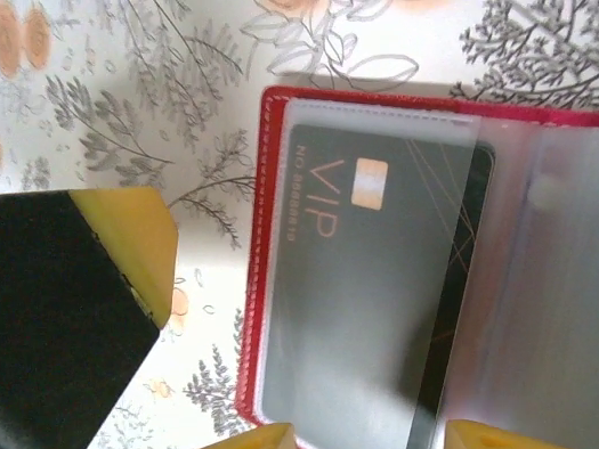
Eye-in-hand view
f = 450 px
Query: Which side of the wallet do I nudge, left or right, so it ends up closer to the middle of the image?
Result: right
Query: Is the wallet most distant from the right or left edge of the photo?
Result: left
